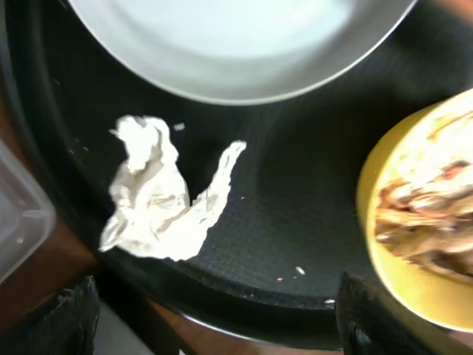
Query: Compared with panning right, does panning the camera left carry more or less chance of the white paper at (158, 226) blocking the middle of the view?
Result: more
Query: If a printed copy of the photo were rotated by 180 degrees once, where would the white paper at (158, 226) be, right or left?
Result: right
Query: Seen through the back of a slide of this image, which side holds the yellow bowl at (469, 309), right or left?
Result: left
